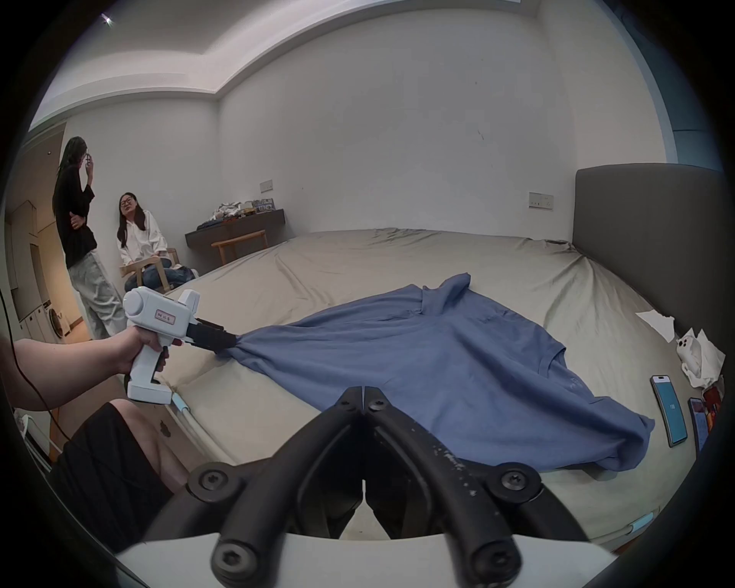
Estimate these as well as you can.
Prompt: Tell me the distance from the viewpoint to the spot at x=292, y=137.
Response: 143.8 centimeters

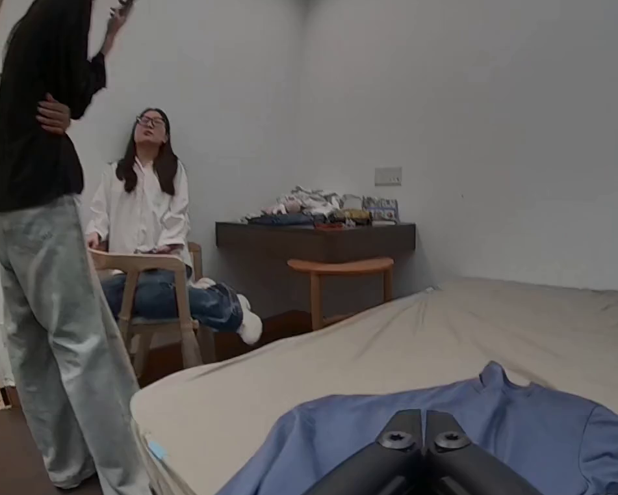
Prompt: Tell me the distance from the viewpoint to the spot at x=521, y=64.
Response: 133.3 centimeters

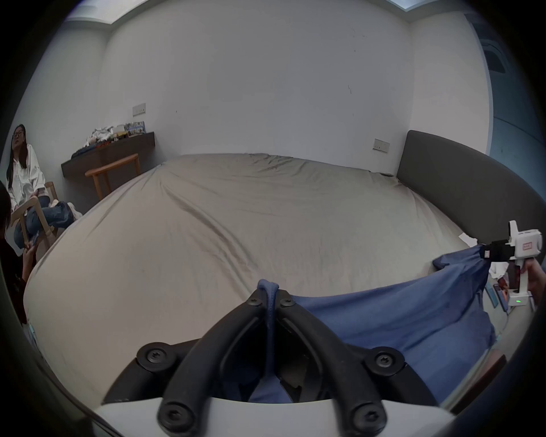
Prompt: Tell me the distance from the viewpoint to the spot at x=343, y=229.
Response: 45.6 centimeters

